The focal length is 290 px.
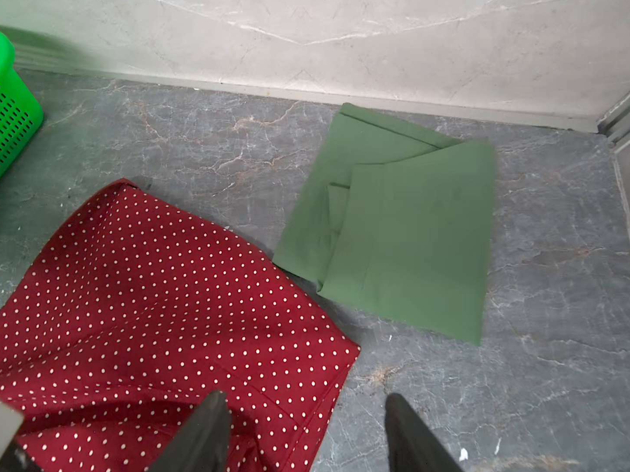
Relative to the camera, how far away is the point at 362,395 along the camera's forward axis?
0.296m

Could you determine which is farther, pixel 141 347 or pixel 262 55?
pixel 262 55

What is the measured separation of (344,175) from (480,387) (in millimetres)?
269

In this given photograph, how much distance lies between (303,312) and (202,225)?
0.161 metres

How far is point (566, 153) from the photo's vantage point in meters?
0.395

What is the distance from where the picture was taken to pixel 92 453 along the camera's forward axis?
0.253 metres

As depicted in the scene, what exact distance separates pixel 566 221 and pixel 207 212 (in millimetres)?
442

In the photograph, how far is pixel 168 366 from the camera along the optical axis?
29.1 cm

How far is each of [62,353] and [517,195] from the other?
1.797 feet

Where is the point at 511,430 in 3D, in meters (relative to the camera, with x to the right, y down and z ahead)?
(0.188, 0.174, 0.283)

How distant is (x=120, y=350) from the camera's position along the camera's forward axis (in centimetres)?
29.7

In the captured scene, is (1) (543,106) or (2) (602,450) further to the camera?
(1) (543,106)

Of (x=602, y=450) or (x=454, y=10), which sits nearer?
(x=602, y=450)

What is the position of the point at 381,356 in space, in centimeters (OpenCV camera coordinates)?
(6.9, 11.9, 30.9)

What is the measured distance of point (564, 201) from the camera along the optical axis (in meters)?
0.371

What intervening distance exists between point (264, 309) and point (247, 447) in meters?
0.119

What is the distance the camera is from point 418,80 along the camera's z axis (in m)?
0.421

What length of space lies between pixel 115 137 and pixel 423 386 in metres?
0.504

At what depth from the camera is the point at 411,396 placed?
295mm

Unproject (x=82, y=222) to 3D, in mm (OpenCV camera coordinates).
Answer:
(-293, -15, 359)

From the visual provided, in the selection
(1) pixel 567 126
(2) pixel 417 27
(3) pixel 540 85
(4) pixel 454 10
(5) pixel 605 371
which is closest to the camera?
(5) pixel 605 371

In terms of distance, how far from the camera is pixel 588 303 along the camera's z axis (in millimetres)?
325

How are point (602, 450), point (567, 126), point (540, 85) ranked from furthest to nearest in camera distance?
point (567, 126), point (540, 85), point (602, 450)
